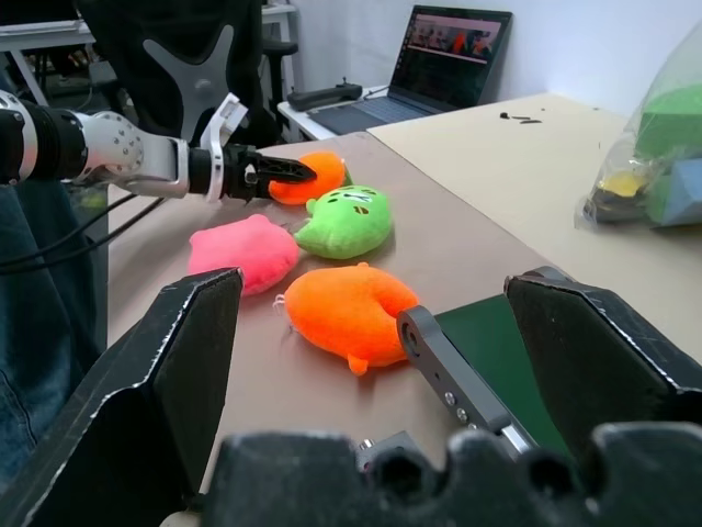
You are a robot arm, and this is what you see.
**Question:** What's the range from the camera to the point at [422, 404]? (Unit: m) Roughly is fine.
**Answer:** Approximately 0.30 m.

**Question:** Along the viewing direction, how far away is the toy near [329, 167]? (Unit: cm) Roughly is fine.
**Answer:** Its depth is about 51 cm.

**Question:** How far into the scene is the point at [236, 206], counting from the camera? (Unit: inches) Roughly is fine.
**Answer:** Estimated at 20 in.

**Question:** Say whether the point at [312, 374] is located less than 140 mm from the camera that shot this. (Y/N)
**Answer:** N

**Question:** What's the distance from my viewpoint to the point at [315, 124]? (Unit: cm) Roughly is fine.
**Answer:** That's 106 cm.

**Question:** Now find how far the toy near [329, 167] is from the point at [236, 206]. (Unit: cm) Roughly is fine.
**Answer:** Around 12 cm, point to point.

